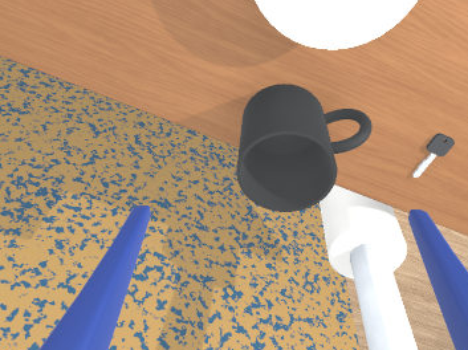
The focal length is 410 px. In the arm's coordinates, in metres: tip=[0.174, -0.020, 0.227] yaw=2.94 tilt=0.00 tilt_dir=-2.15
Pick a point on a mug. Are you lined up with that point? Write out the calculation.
Mug: pixel (288, 158)
Going straight down, the gripper lands at: (272, 9)
Offset right in the picture ≈ 0.019 m
Offset up in the picture ≈ -0.152 m
Picture right, in the arm's axes = (cos(yaw), sin(yaw)) = (cos(2.94), sin(2.94)) = (-0.980, 0.200)
Picture up, in the arm's axes = (-sin(yaw), cos(yaw)) = (-0.200, -0.980)
Move = offset right × picture right + offset up × picture up = 0.019 × (-0.980, 0.200) + (-0.152) × (-0.200, -0.980) = (0.012, 0.153) m
Target = tip + move = (0.174, -0.020) + (0.012, 0.153) = (0.186, 0.133) m
Length of the move = √(0.012² + 0.153²) = 0.153 m
Lined up (within 0.02 m)? 0.153 ≥ 0.02, so no
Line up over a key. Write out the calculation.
Key: pixel (435, 150)
Going straight down, the gripper lands at: (272, 9)
Offset right in the picture ≈ 0.168 m
Offset up in the picture ≈ -0.146 m
Picture right, in the arm's axes = (cos(yaw), sin(yaw)) = (cos(2.94), sin(2.94)) = (-0.980, 0.200)
Picture up, in the arm's axes = (-sin(yaw), cos(yaw)) = (-0.200, -0.980)
Move = offset right × picture right + offset up × picture up = 0.168 × (-0.980, 0.200) + (-0.146) × (-0.200, -0.980) = (-0.135, 0.177) m
Target = tip + move = (0.174, -0.020) + (-0.135, 0.177) = (0.039, 0.157) m
Length of the move = √((-0.135)² + 0.177²) = 0.223 m
Lined up before the move (within 0.02 m)? 0.223 ≥ 0.02, so no
